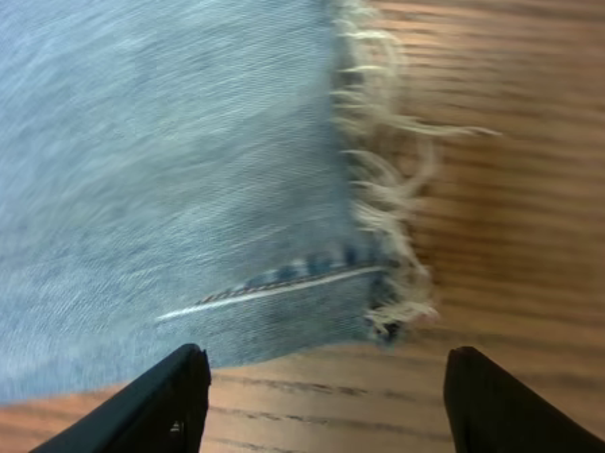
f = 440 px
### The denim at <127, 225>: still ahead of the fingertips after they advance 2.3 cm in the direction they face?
yes

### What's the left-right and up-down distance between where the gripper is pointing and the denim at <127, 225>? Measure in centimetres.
Aligning the claw with the denim at <127, 225> in the gripper frame takes 6.1 cm left and 1.1 cm up.

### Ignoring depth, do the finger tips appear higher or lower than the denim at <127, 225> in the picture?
The finger tips are lower in the picture.

